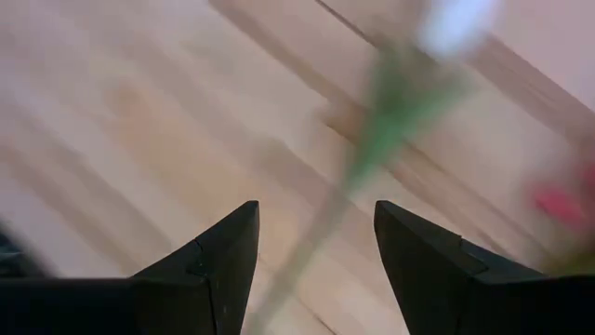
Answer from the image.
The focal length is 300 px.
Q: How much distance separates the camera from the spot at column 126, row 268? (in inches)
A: About 11 inches.
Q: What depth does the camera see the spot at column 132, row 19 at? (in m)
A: Somewhere near 0.23 meters.
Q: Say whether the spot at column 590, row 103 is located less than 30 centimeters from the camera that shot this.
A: yes
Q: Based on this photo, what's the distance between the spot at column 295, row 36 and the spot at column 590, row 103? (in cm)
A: Somewhere around 17 centimeters.
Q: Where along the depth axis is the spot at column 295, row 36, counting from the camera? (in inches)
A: Approximately 8 inches.
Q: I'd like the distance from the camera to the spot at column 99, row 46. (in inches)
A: Roughly 10 inches.
